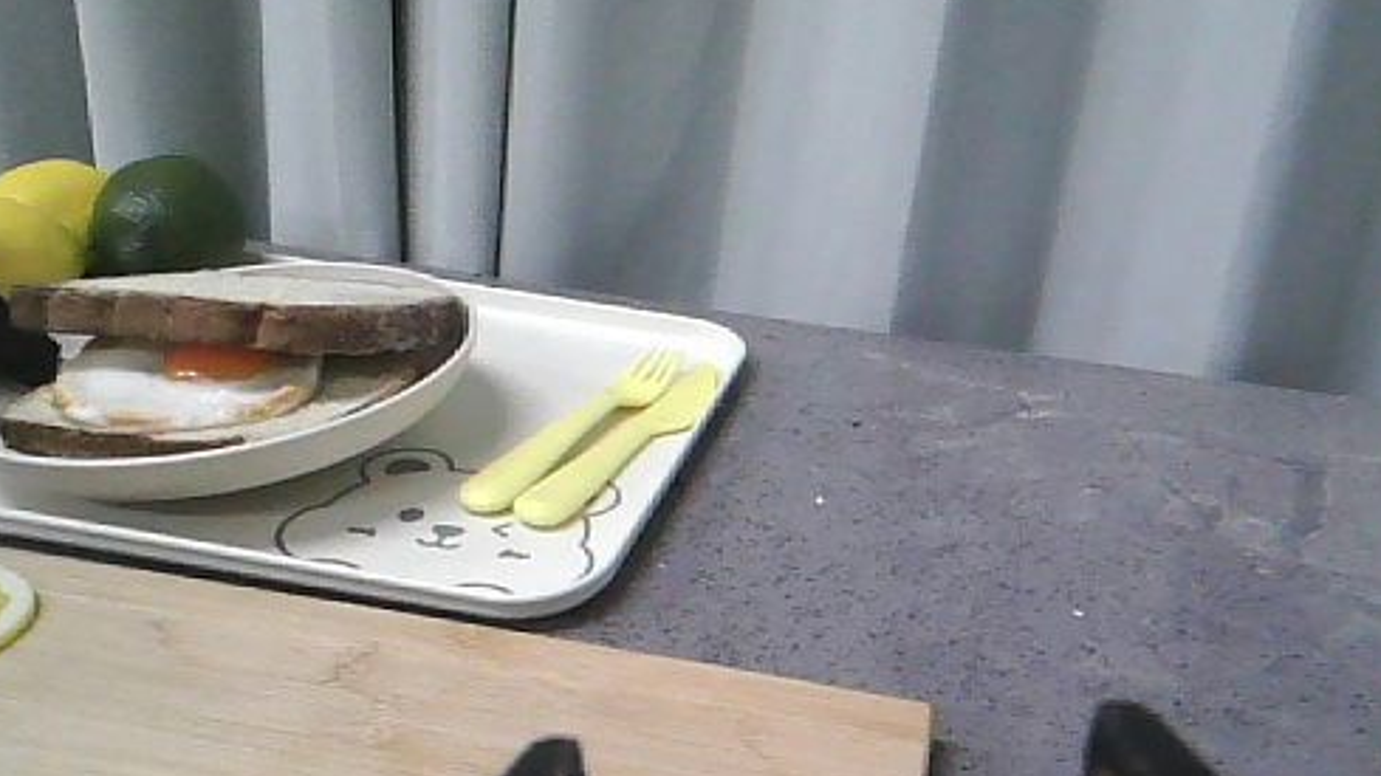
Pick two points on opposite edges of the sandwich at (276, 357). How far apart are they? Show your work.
True size ≈ 15.1 cm
Opposite edges: (57, 370), (455, 347)
Size in pixels = √((455 − 57)² + (370 − 347)²) = 399 px
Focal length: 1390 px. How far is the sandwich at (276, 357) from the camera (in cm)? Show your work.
Depth = focal length × true size / size in pixels = 1390 × 15.1 / 399 = 52.6 cm
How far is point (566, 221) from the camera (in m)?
0.76
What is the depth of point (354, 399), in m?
0.54
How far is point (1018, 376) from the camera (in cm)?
71.1
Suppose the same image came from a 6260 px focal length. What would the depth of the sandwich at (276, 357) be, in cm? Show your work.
Depth = focal length × true size / size in pixels = 6260 × 15.1 / 399 = 236.9 cm
